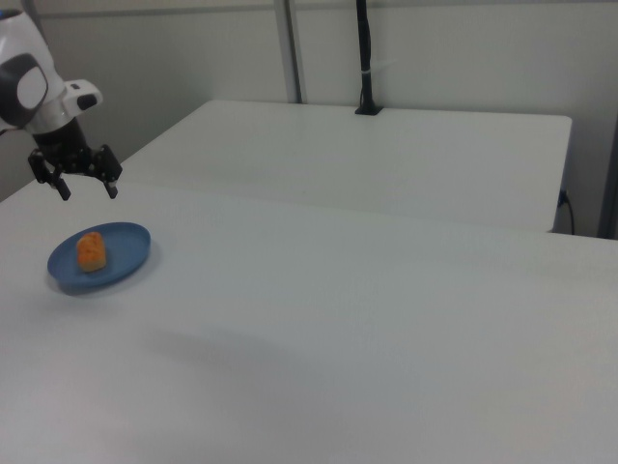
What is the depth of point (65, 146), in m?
0.963
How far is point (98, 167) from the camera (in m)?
1.030
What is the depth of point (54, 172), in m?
1.024
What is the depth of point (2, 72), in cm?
79.1
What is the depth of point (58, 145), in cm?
95.8
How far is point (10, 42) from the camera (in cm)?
82.1
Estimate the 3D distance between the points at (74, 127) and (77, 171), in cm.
9.0
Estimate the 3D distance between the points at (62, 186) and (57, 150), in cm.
12.2
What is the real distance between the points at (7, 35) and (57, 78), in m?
0.107
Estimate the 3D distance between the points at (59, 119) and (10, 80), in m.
0.137
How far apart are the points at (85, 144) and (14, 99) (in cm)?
20.0
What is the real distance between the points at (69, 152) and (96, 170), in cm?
6.3
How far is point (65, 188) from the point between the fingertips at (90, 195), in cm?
4.7
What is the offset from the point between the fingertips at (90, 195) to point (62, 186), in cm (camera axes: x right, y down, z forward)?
-4.6, -1.7, -1.3
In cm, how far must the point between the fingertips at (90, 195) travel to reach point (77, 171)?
6.7
